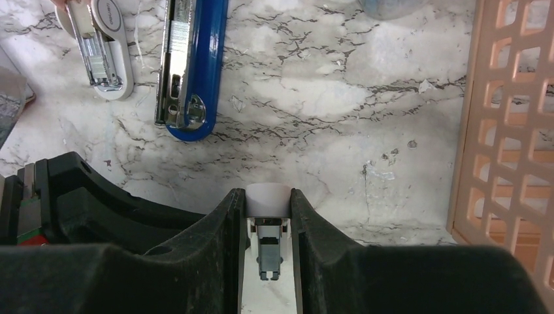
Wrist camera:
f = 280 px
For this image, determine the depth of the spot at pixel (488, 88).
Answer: Approximately 15.7 centimetres.
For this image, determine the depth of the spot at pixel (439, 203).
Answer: Approximately 19.5 centimetres.
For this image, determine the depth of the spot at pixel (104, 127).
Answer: Approximately 21.3 centimetres.
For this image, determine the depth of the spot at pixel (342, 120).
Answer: Approximately 19.0 centimetres.
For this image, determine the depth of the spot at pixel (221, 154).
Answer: Approximately 20.7 centimetres.
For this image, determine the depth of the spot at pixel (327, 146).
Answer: Approximately 19.6 centimetres.
